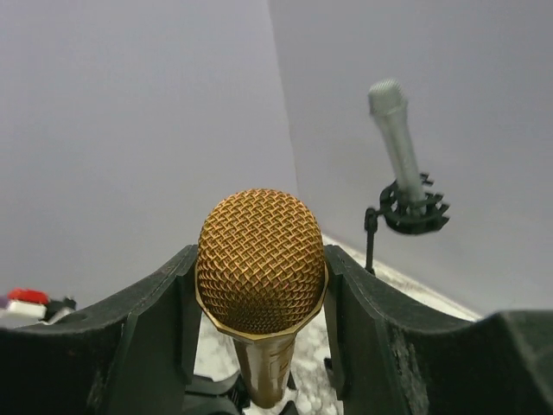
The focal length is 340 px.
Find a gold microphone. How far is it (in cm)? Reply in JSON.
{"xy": [262, 274], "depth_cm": 9.8}
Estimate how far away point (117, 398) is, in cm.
6.7
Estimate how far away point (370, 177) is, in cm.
69.3
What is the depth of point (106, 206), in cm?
56.7
